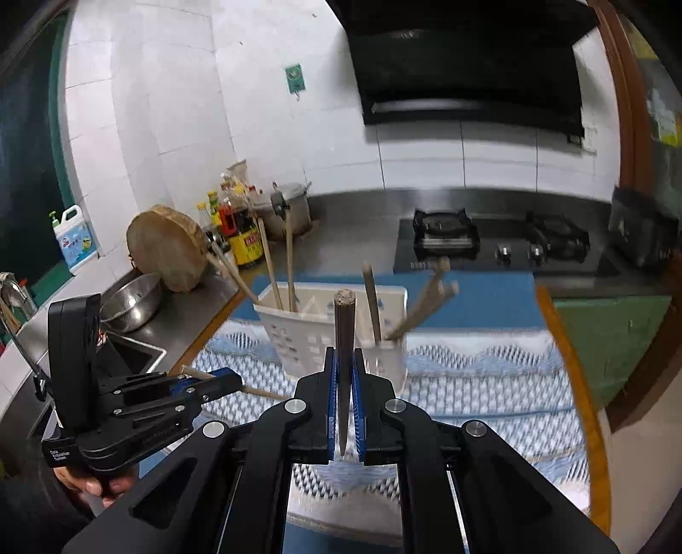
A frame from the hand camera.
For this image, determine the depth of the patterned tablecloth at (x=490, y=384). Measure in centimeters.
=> 31.7
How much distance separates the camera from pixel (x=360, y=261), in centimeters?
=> 75.0
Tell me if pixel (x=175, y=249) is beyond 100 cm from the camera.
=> Nope.
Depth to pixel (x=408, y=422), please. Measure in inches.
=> 2.8
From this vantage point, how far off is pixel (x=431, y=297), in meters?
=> 0.206
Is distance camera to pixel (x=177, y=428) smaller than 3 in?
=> Nope.
